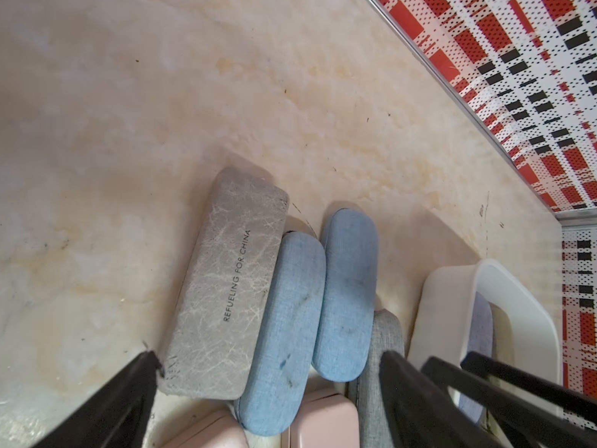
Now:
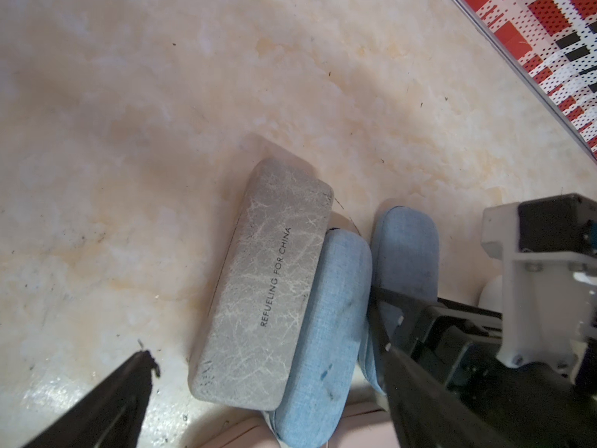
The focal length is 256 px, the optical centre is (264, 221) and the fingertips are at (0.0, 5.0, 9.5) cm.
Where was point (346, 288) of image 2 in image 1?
[301, 284]
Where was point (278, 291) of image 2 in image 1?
[239, 288]
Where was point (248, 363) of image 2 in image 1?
[212, 356]
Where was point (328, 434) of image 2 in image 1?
[289, 420]
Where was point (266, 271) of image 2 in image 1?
[228, 271]
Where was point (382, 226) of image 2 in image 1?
[329, 225]
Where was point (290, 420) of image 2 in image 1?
[253, 408]
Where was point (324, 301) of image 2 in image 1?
[281, 297]
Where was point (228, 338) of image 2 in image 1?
[193, 334]
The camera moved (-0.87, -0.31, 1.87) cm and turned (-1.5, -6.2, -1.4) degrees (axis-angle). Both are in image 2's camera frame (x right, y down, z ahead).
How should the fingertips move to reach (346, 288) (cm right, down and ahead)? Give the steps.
Match in image 1: (301, 284)
Lens distortion: small
Corrected for the turn = (301, 284) rotated by (1.5, 6.2, 1.4) degrees = (328, 279)
Disparity in x = 328 - 346 = -18 px
Pixels from centre = 328 - 264 = 64 px
Depth = (focal length × move right - pixels from centre × move ahead) / disparity = (256 × (-0.87) - 64 × 1.87) / (-18) = (-222.72 - 119.68) / (-18) = -342.4 / (-18) = 19.0 cm
Right of the camera ≈ 6.1 cm
Down from the camera ≈ 4.7 cm
From the fingertips = (right, down, depth) - fingertips = (6.1, 4.7, 19.0) - (0.0, 5.0, 9.5) = (6.1, -0.3, 9.5) cm
Would closing now pinch that exact spot? no
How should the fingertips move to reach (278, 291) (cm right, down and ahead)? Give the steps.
Match in image 1: (239, 288)
Lens distortion: small
Corrected for the turn = (239, 288) rotated by (1.5, 6.2, 1.4) degrees = (265, 280)
Disparity in x = 265 - 278 = -13 px
Pixels from centre = 265 - 264 = 1 px
Depth = (focal length × move right - pixels from centre × move ahead) / disparity = (256 × (-0.87) - 1 × 1.87) / (-13) = (-222.72 - 1.87) / (-13) = -224.59 / (-13) = 17.3 cm
Right of the camera ≈ 0.9 cm
Down from the camera ≈ 4.4 cm
From the fingertips = (right, down, depth) - fingertips = (0.9, 4.4, 17.3) - (0.0, 5.0, 9.5) = (0.9, -0.6, 7.8) cm
Would closing now pinch that exact spot? no
